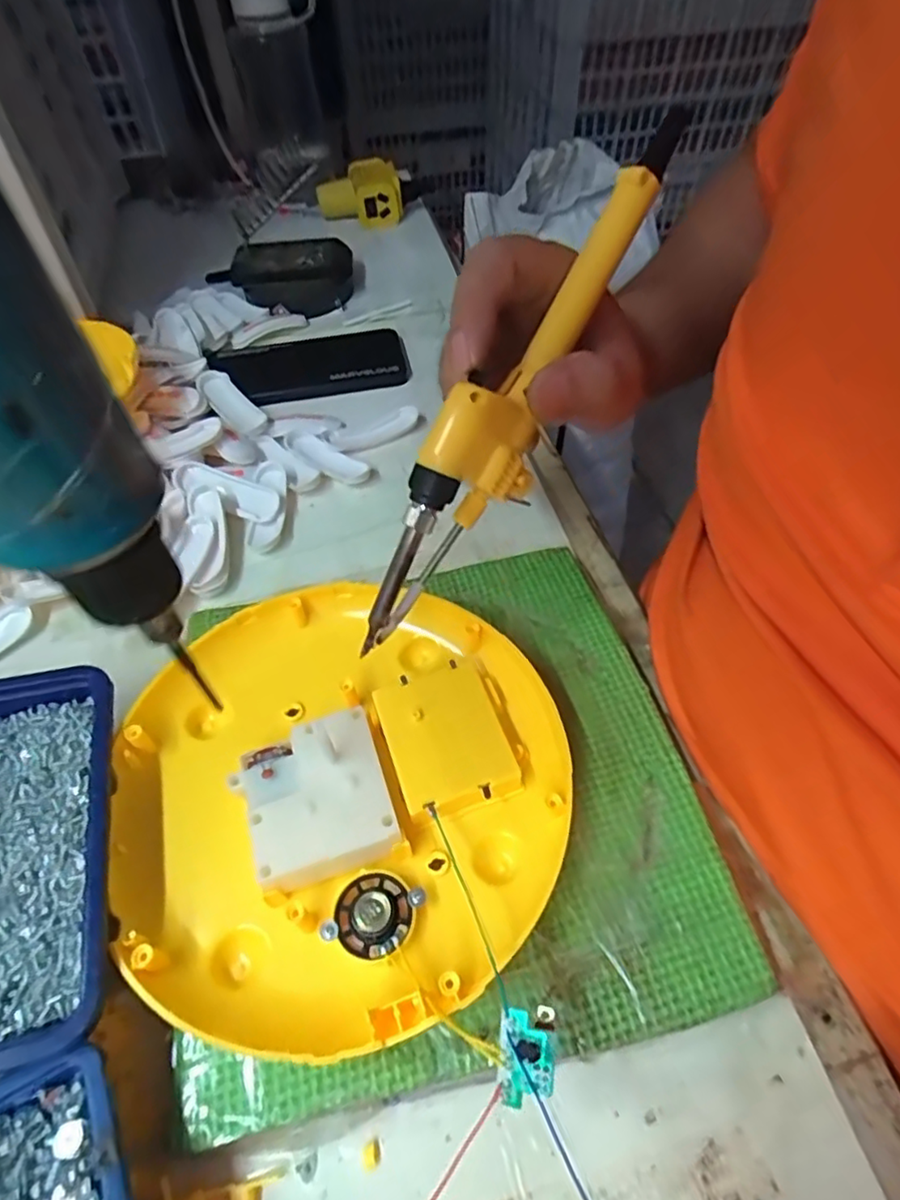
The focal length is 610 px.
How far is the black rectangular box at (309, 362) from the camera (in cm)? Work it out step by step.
Edges: (210, 369), (402, 340)
True size parallel to the image plane ≈ 15.8 cm
Size in pixels = √((402 − 210)² + (369 − 340)²) = 194 px
Depth = focal length × true size ÷ size in pixels = 610 × 15.8 ÷ 194 = 49.7 cm
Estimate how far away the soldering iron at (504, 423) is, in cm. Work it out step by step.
Edges: (683, 105), (362, 654)
True size parallel to the image plane ≈ 24.9 cm
Size in pixels = √((683 − 362)² + (654 − 105)²) = 636 px
Depth = focal length × true size ÷ size in pixels = 610 × 24.9 ÷ 636 = 23.9 cm
